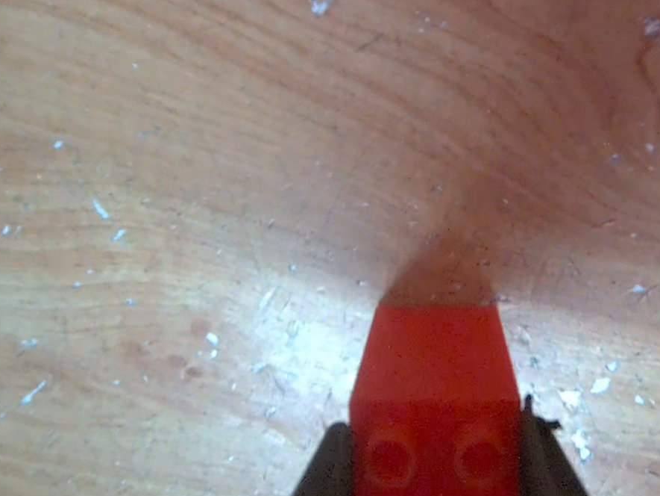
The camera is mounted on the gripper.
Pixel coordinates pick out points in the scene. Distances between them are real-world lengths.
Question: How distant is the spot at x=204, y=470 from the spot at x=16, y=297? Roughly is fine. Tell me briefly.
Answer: Around 66 mm.

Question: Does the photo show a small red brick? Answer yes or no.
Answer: Yes.

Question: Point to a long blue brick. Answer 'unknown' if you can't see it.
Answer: unknown

